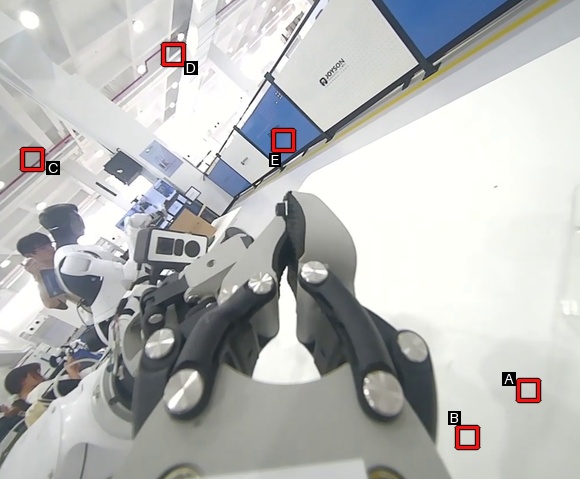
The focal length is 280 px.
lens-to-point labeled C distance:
4520 millimetres
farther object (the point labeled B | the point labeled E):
the point labeled E
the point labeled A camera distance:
161 millimetres
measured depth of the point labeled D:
5179 millimetres
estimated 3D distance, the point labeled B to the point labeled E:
3472 millimetres
